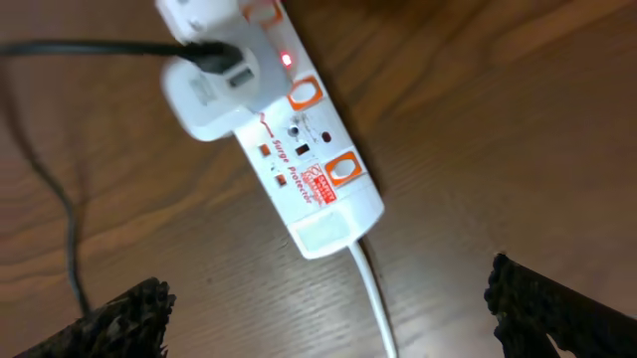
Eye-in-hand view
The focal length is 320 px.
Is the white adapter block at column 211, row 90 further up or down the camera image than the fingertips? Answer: Up
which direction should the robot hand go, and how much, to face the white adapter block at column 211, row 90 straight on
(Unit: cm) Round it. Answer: Left: 6 centimeters, up: 4 centimeters
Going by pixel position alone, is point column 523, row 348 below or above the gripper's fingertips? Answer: Below
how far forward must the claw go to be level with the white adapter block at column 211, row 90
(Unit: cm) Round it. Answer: 10 centimeters
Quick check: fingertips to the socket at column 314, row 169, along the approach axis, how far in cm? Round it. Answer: 12 centimeters
